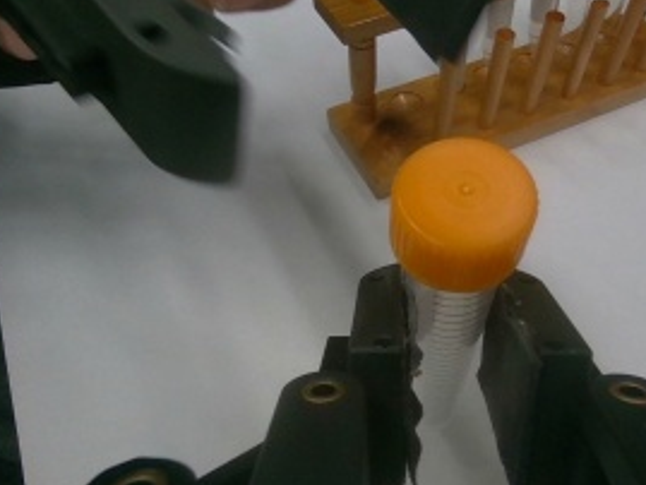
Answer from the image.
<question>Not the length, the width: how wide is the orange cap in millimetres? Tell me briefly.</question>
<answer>The real-world width of the orange cap is close to 17 millimetres.</answer>
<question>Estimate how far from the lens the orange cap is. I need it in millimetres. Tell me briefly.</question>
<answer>Measured from the camera, the orange cap is 61 millimetres away.</answer>
